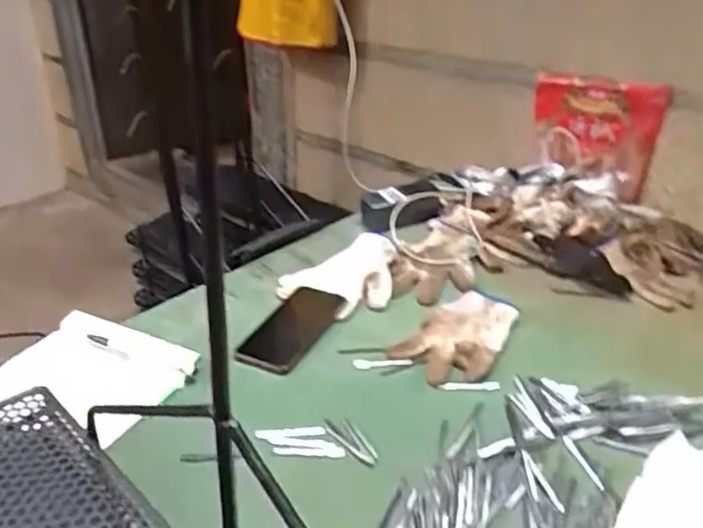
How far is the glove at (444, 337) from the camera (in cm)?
76.8
